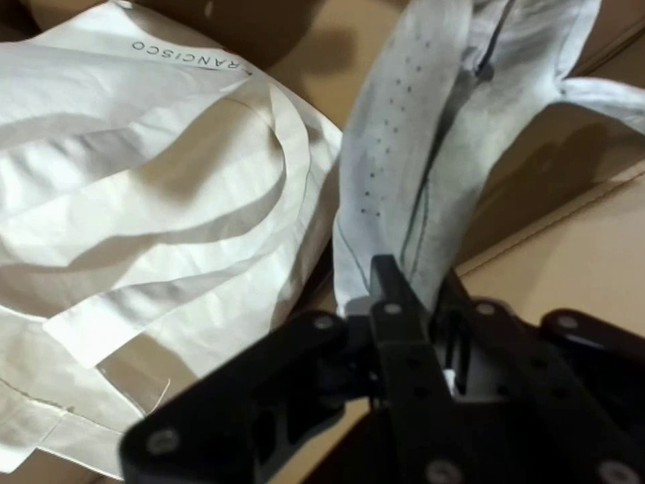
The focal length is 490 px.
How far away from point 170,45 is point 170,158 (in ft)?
0.557

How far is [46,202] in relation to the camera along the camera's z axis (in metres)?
0.266

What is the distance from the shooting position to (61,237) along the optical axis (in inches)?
11.39

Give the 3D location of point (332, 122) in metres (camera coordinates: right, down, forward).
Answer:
(0.010, -0.121, 0.495)

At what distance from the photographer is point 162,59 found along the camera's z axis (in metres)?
0.440

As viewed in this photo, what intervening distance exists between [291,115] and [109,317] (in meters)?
0.227

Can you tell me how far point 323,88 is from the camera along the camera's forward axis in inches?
18.99

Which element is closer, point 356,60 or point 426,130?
point 426,130

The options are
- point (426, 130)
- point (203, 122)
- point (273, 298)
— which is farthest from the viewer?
point (273, 298)

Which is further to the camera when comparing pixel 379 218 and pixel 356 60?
pixel 356 60

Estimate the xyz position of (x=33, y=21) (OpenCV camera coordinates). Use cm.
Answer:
(-32.8, -25.1, 56.2)

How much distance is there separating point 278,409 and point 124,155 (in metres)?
0.236

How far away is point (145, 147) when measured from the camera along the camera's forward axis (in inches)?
12.21

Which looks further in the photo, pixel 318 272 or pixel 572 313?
pixel 318 272

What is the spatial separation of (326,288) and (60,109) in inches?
9.82

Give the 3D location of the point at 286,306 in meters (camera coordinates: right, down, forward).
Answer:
(-0.031, 0.055, 0.419)

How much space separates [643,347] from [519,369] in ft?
0.120

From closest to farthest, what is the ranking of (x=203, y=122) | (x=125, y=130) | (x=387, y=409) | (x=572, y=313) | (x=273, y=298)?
(x=387, y=409) < (x=572, y=313) < (x=125, y=130) < (x=203, y=122) < (x=273, y=298)

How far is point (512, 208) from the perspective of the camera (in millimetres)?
291

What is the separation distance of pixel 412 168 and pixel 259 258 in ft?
0.825

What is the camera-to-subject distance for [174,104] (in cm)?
33.6

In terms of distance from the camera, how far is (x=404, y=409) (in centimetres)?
8.4

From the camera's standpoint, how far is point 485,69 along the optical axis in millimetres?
149
